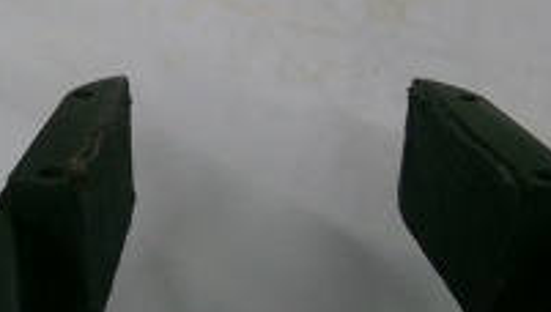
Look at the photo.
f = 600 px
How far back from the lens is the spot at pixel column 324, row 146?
13.9 centimeters

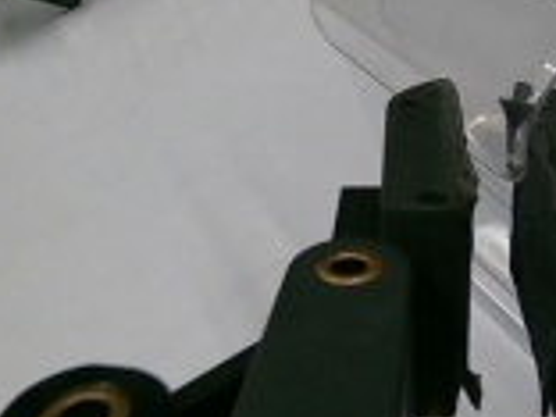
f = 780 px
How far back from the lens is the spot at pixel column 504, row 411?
17.3 centimeters

